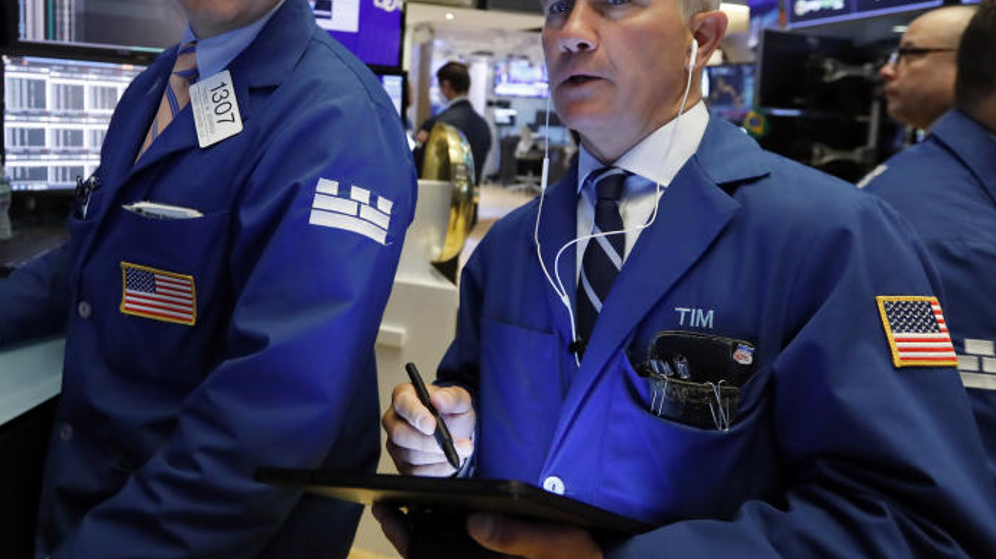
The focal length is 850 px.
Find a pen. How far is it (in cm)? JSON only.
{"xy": [437, 418], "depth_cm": 79.6}
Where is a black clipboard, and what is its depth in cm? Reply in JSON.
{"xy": [453, 497], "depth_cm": 58.6}
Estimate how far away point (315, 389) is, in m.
0.718
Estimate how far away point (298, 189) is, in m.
0.759
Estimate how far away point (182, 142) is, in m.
0.849
